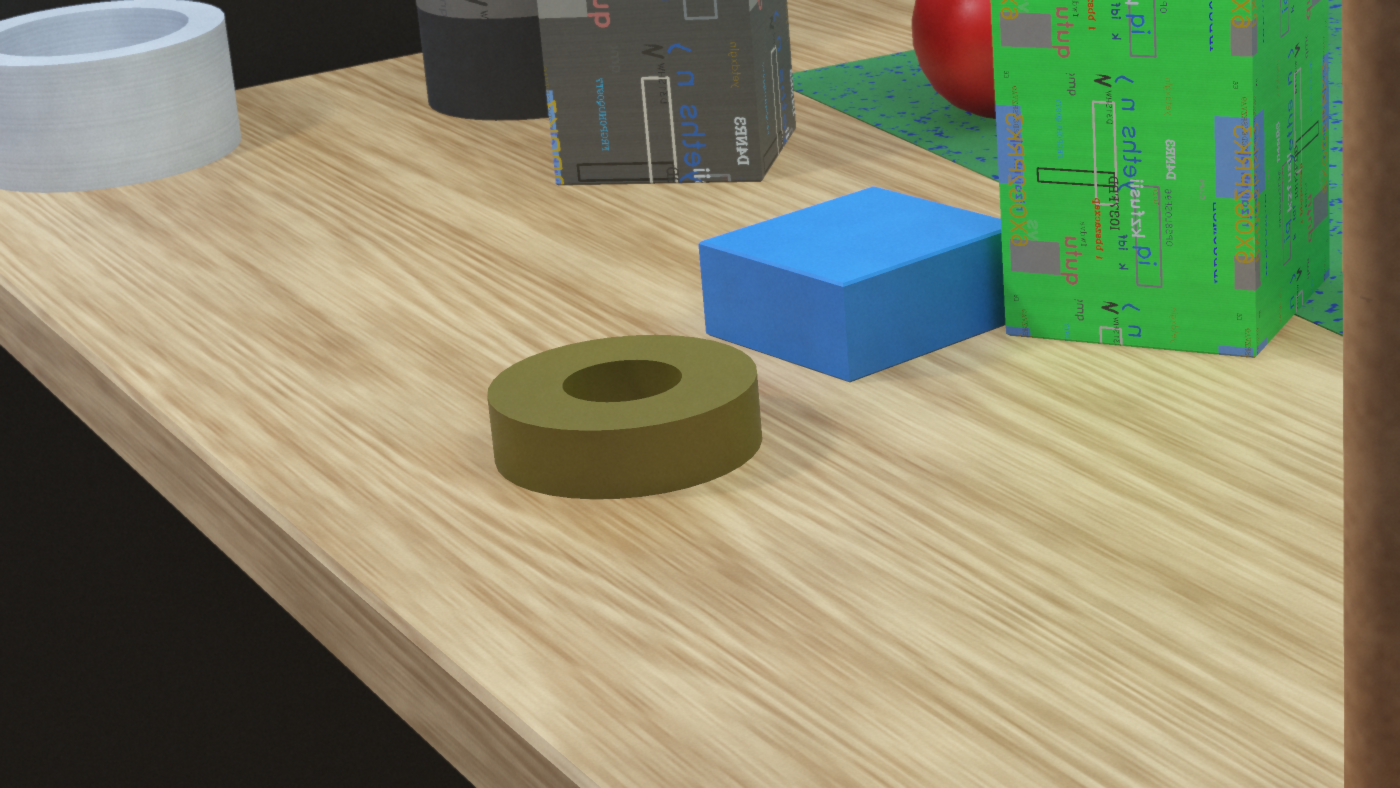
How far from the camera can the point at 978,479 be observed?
0.728m

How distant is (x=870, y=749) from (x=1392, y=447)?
180mm

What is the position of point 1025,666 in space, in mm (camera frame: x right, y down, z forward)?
(71, 59, 626)

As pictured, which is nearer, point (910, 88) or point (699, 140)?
point (699, 140)

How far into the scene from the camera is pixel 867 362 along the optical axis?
0.802 metres

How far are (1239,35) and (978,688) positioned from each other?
9.00 inches

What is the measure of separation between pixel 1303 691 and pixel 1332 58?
0.529 metres

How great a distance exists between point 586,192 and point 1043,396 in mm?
267

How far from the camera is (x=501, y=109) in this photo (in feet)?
3.607

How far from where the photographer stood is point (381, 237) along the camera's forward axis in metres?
0.969

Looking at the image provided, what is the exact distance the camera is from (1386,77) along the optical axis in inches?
16.72

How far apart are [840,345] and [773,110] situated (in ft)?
0.759

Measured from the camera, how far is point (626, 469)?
28.82 inches

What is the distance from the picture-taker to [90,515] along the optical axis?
1331 mm

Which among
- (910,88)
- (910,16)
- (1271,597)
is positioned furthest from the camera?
(910,16)

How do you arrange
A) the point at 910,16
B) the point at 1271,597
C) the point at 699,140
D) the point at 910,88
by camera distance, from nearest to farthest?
the point at 1271,597
the point at 699,140
the point at 910,88
the point at 910,16

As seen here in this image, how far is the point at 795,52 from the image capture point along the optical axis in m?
1.165

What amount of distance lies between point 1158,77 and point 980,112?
0.839 feet

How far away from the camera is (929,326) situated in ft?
2.672

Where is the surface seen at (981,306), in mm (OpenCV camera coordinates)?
(81, -25, 826)

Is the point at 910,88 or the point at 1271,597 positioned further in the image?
the point at 910,88

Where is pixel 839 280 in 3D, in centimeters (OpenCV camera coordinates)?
(3.9, -3.1, 79.3)

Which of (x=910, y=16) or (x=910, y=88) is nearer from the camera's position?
(x=910, y=88)
